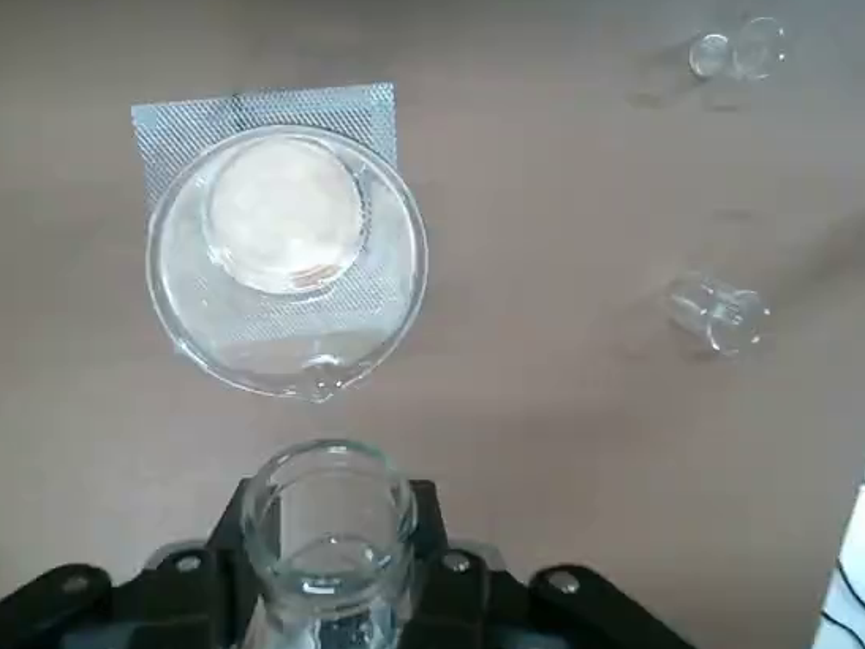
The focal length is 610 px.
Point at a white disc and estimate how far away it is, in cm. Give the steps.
Location: (285, 211)
Opposite edges: (210, 201), (361, 233)
Size in pixels = √((361 − 210)² + (233 − 201)²) = 154 px
Real size ≈ 7.7 cm
Distance from the camera = focal length × real size / size in pixels = 610 × 7.7 / 154 = 30.5 cm
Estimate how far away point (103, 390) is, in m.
0.462
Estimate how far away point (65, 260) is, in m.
0.430
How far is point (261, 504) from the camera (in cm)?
13.4
